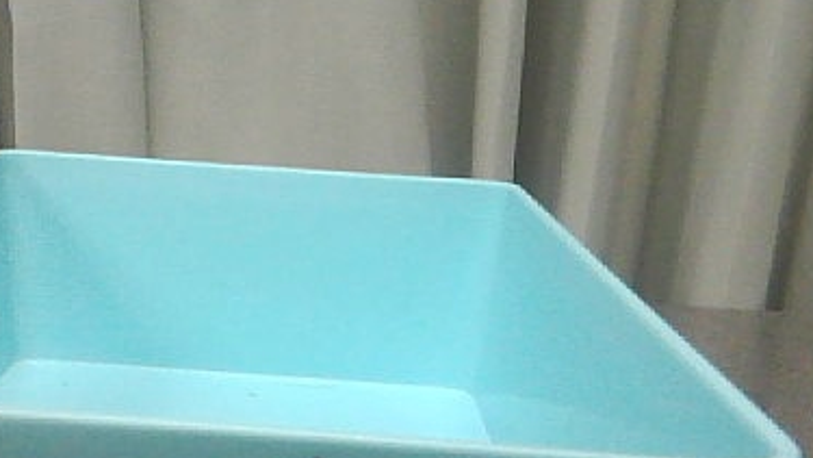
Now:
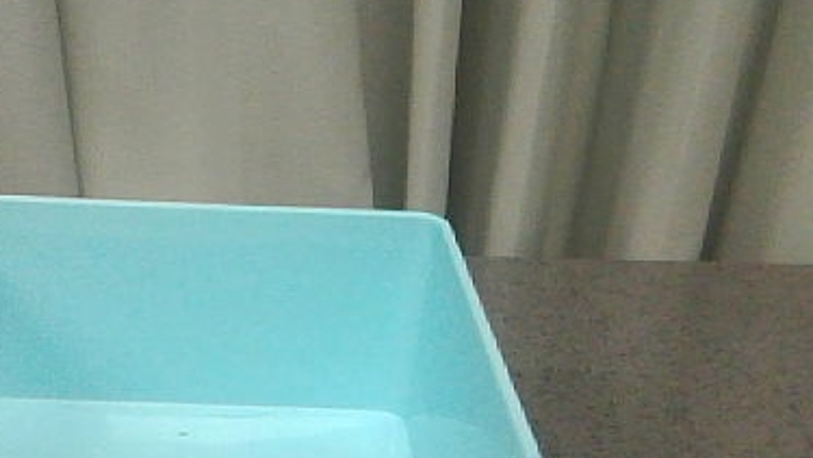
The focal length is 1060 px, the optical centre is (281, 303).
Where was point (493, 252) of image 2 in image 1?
hidden
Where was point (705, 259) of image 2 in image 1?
[772, 309]
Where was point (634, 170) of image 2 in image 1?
[698, 212]
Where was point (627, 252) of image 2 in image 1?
[692, 298]
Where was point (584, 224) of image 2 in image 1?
[648, 269]
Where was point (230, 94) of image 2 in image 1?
[303, 118]
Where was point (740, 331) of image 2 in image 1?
out of view
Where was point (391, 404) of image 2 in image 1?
[464, 383]
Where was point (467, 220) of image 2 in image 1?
hidden
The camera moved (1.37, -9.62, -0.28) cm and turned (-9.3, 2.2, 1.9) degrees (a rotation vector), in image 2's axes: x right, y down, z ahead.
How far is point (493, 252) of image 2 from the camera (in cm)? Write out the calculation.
Same point in image 1: hidden, so can't triangulate
Depth ≈ 71.6 cm
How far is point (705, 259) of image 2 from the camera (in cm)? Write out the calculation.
Same point in image 1: (772, 309)
Lens distortion: small
Without the rotation = (772, 309) rotated by (9.3, -2.2, -1.9) degrees = (727, 121)
Shift in y = 121 - 259 = -138 px
Pixels from centre = 121 - 303 = -182 px
Depth = (focal length · move down - pixels from centre · move ahead) / shift = (1060 · (-9.62) - (-182) · (-0.28)) / (-138) = (-10197.2 - 50.96) / (-138) = -10248.16 / (-138) = 74.3 cm
